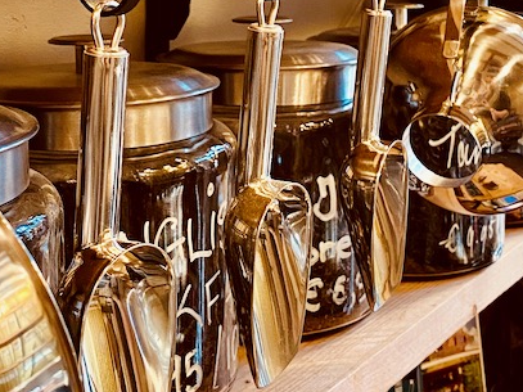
how far away is the jar lid at 145,104 from the camera in this shot
I need it in centimetres. 83.5 cm
What's the straight distance from the clear glass jar with lid at 153,196 over to the metal scoop at 113,287, in centimetres? 16.7 cm
is the metal scoop at 113,287 more distant from the lens than the clear glass jar with lid at 153,196 No
